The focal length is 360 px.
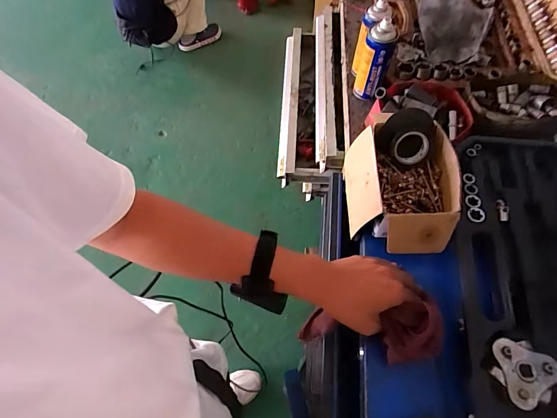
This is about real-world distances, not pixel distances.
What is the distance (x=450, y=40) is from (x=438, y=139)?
0.55 meters

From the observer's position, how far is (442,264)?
0.51 meters

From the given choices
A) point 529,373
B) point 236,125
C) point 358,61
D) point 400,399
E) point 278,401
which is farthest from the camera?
point 236,125

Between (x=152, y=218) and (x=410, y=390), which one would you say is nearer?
(x=152, y=218)

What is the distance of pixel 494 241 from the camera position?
503 mm

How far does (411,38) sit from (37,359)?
103.4 centimetres

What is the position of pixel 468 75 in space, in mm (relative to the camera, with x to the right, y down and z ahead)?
(454, -320, 868)

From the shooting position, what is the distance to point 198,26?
2.23 meters

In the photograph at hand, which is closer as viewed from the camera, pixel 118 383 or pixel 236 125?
pixel 118 383

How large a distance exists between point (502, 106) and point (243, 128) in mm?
1440

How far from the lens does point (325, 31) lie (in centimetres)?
115.0

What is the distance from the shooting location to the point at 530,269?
0.49 meters

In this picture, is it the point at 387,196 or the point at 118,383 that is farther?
the point at 387,196

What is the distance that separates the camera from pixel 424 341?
16.14 inches

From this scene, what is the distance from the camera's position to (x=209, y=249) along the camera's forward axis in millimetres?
395

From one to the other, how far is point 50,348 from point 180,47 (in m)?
2.38

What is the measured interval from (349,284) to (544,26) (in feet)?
3.18

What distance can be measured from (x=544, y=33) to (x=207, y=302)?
1.25m

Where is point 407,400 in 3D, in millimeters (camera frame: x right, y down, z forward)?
(166, 247, 467)

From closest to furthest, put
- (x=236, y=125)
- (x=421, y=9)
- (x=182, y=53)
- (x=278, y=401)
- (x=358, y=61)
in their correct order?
(x=358, y=61), (x=421, y=9), (x=278, y=401), (x=236, y=125), (x=182, y=53)

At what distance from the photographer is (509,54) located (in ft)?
3.02

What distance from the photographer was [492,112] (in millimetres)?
771

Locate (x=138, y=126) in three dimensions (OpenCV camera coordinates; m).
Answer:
(-0.771, -0.456, 2.004)
